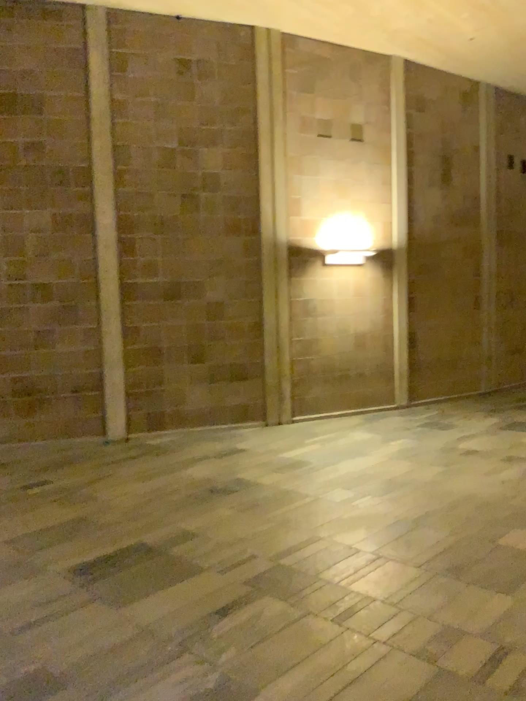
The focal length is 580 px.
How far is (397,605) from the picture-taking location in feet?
9.19

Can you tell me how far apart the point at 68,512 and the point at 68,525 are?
0.27 meters

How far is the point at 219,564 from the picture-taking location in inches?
131

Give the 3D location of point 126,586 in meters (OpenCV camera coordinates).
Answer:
(-0.71, 1.28, 3.08)

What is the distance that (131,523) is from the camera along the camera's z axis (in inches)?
157

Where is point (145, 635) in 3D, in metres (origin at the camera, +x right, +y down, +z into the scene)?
(-0.52, 1.30, 2.61)

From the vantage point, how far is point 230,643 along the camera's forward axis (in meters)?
2.53

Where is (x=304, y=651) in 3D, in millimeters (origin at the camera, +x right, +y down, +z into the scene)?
(177, 1297, 2455)

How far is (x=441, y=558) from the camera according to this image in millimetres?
3287

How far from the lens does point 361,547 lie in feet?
11.4

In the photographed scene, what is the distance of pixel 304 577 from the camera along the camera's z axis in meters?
3.12

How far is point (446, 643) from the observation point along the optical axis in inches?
97.7

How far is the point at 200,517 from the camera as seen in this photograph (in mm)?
4055

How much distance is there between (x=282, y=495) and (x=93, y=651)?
7.04 ft
